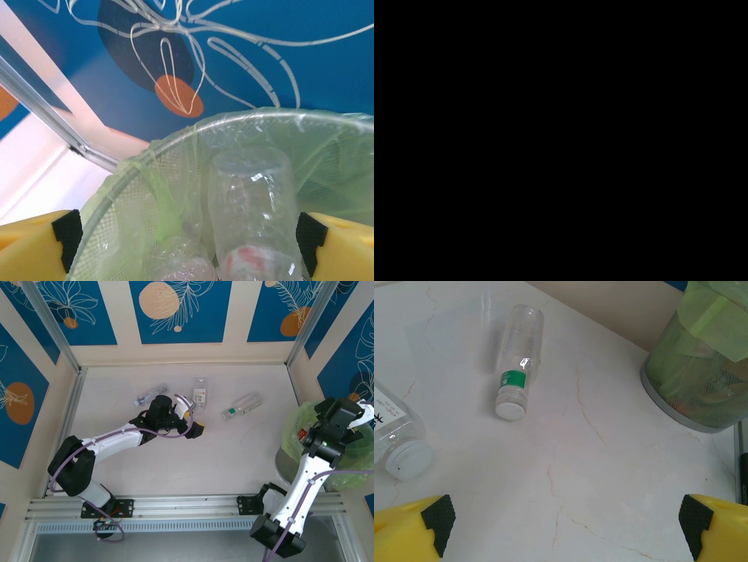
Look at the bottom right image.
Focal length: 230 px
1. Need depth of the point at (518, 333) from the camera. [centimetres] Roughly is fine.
Depth: 35cm.
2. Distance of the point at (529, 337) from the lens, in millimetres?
Approximately 346mm.
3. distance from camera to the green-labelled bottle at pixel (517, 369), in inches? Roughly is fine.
12in from the camera.
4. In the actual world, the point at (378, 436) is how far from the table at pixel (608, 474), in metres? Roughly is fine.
About 0.26m apart.
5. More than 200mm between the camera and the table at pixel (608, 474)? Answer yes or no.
Yes.
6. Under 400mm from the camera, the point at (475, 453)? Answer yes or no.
Yes.
